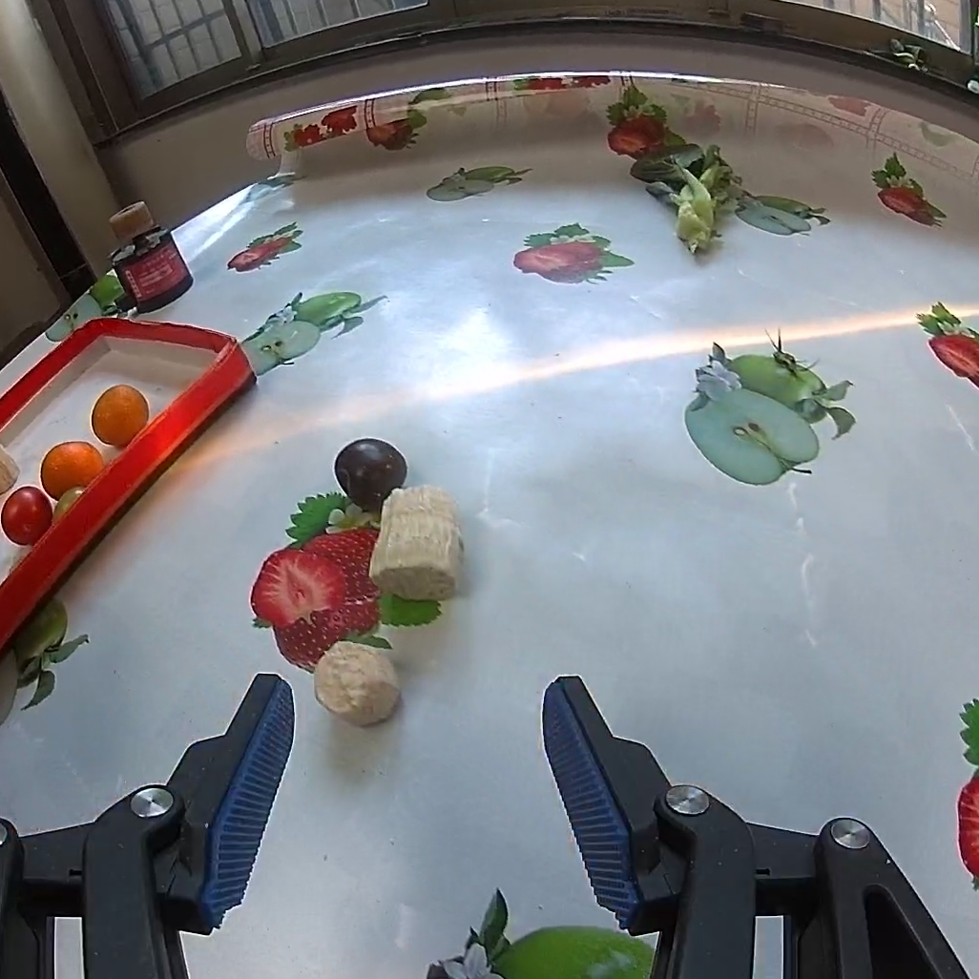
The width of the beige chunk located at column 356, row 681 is 3 centimetres.
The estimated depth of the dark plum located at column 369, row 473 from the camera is 22 centimetres.
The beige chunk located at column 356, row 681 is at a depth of 17 centimetres.
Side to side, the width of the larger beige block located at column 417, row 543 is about 3 centimetres.
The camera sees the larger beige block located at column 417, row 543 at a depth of 19 centimetres.
